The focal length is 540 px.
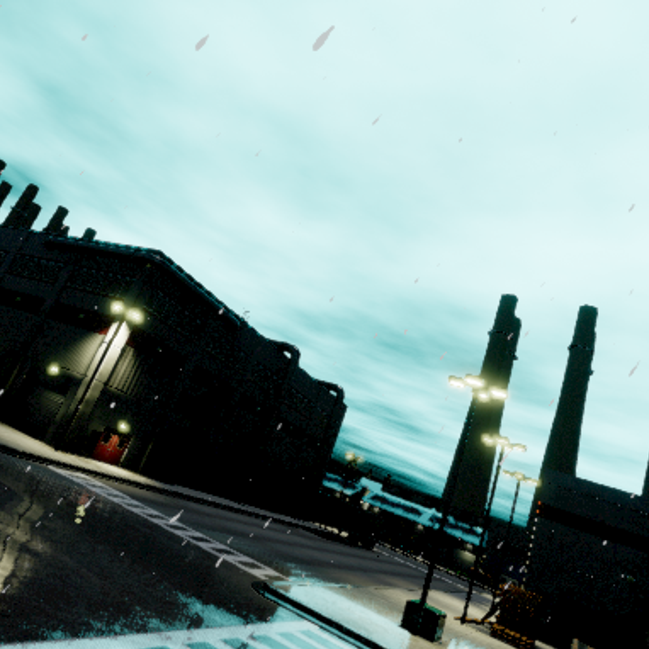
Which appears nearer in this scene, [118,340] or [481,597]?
[118,340]

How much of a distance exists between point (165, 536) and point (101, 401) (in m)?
17.6

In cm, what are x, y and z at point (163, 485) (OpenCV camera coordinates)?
(-1197, 1172, 4055)

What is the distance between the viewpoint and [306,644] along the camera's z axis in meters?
15.1

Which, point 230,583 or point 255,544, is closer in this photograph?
point 230,583

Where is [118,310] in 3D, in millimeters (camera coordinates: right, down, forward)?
(-14407, -1049, 37016)

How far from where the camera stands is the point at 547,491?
4119 centimetres

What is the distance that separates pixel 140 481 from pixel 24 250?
2361cm

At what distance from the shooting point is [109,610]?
11475 millimetres

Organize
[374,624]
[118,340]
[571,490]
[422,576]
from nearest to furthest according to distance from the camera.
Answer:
[374,624], [118,340], [571,490], [422,576]

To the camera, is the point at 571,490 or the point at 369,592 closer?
the point at 369,592

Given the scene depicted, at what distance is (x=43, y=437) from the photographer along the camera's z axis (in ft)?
119

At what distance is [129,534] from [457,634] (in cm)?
1578

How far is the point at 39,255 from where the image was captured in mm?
44368

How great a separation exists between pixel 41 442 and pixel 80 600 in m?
27.8

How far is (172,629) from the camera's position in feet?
39.2

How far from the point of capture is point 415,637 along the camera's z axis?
824 inches

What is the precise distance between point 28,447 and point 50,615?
76.1 ft

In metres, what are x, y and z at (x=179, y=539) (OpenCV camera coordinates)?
(-6.04, 8.75, 22.79)

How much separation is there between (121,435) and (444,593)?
2780 cm

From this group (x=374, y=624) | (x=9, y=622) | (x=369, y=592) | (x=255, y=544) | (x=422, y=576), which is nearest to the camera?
(x=9, y=622)

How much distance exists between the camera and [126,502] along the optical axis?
27008 mm

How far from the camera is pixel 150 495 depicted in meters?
33.6
